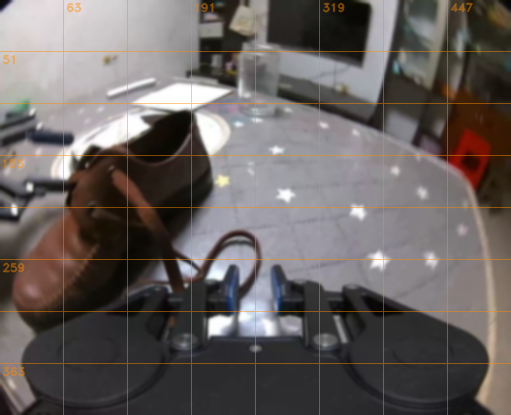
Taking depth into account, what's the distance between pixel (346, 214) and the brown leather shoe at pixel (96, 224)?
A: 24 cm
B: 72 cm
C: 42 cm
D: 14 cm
A
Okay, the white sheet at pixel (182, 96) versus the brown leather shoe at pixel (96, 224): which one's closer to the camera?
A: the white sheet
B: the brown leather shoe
B
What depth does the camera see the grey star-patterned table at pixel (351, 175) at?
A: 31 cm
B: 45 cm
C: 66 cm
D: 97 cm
A
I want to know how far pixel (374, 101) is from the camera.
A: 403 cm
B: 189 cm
B
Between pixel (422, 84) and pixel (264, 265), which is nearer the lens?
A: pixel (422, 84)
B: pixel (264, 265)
B
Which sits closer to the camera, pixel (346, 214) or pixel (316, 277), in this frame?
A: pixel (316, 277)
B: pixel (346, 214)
A
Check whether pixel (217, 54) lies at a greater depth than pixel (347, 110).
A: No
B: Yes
B
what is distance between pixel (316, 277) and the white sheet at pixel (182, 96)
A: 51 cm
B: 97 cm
A
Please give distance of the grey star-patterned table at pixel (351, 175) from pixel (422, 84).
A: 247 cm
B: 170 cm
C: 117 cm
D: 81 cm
B
